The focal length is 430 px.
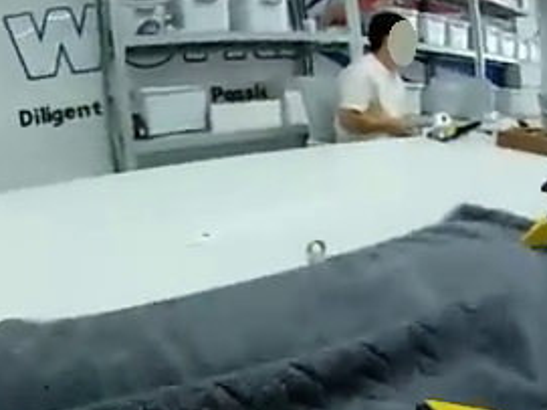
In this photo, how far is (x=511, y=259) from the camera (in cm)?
43.3

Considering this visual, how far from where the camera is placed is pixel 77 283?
1.345 ft

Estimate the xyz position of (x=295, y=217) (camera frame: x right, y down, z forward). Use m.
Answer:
(0.033, 0.017, 0.628)

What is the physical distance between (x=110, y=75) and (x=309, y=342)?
257.5 centimetres

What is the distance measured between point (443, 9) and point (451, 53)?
0.851m

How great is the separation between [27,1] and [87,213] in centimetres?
231.0

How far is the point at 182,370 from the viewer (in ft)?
0.880

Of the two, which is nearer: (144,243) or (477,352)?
(477,352)

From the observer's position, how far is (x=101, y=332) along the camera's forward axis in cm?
30.8

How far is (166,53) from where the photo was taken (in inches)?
106.32

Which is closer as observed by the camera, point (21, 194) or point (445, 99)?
point (21, 194)

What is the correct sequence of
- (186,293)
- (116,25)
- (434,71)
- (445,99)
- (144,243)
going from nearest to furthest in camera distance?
(186,293), (144,243), (116,25), (445,99), (434,71)

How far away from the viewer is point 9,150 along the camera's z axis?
2289 mm

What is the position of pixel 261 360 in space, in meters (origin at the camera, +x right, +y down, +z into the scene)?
(-0.005, 0.106, 0.283)

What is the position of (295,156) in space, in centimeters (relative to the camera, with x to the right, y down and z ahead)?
(6.2, -12.9, 115.1)

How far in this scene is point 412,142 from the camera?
1376mm

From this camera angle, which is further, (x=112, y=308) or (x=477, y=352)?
(x=112, y=308)

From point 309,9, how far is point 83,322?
11.008ft

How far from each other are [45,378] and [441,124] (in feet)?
4.849

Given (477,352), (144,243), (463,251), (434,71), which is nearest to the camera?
(477,352)

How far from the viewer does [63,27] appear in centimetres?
232.6

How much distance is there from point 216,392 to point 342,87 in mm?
1990

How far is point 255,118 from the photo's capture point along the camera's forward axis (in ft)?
8.804
